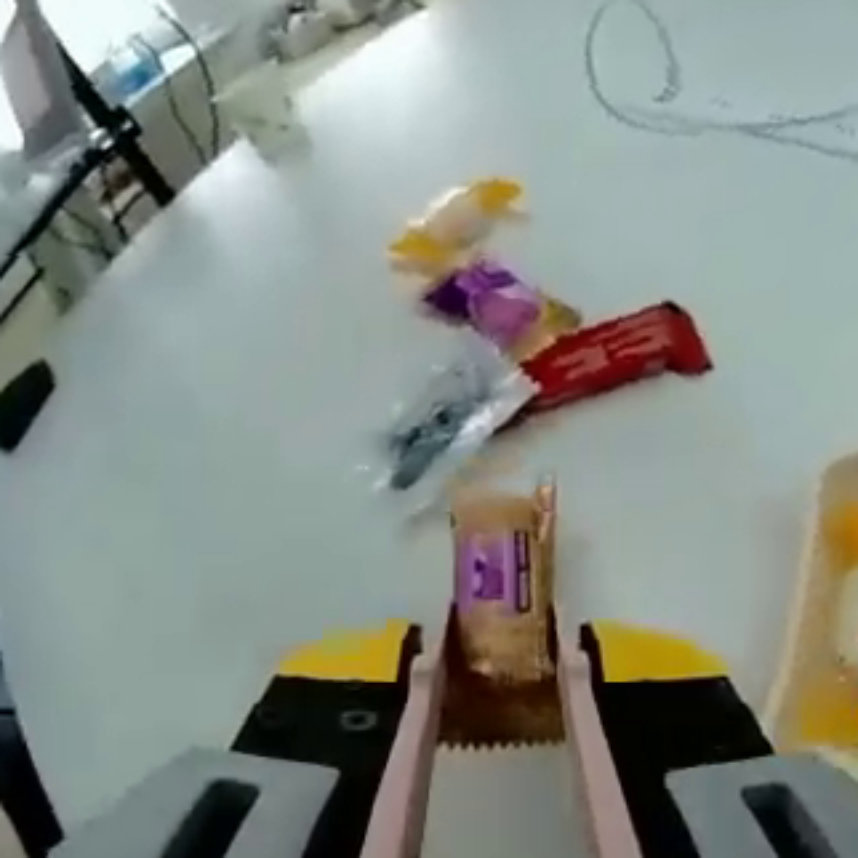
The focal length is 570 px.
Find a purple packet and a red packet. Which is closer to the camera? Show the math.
Purple packet: at (494, 302), depth ≈ 24.6 cm
Red packet: at (614, 350), depth ≈ 22.2 cm
Compare the depths: 22.2 < 24.6
Closer to the camera: red packet
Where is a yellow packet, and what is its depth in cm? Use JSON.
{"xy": [454, 217], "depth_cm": 29.8}
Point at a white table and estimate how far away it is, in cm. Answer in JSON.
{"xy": [174, 475], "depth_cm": 28.0}
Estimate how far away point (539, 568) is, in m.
0.129
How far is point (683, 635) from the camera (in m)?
0.160
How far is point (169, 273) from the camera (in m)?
0.439
